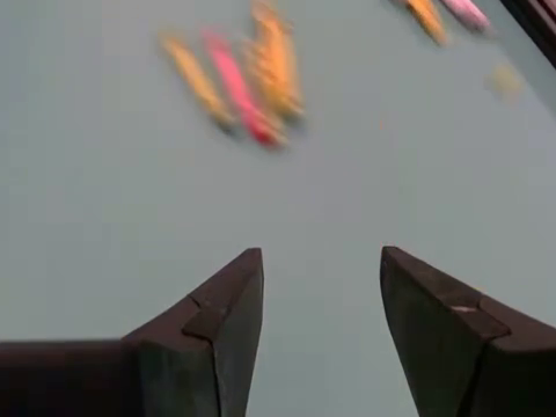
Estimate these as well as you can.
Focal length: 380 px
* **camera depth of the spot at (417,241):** 236 mm
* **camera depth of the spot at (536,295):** 230 mm
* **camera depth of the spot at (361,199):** 242 mm
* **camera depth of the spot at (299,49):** 276 mm
